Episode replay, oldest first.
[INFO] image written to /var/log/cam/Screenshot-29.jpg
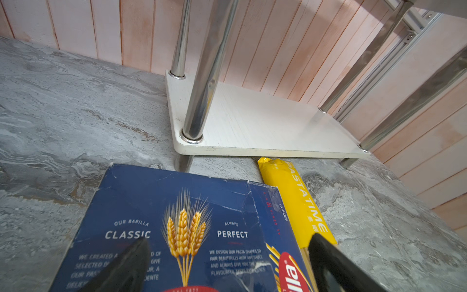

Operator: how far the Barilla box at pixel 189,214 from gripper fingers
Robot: 5.2 cm from the fingertips.
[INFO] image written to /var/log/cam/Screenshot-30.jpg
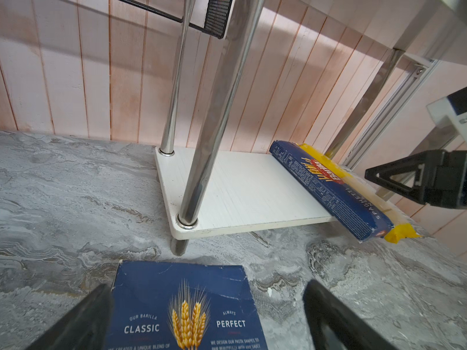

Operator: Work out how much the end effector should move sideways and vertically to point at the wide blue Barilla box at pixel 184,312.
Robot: Shift it 2.1 cm to the left and 9.1 cm down.
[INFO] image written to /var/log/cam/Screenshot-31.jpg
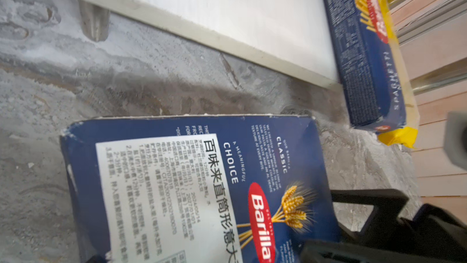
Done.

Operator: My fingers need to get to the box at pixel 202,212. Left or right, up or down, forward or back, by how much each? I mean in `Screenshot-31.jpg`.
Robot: 0.1 cm to the left, 1.5 cm up and 1.4 cm forward to reach the box at pixel 202,212.
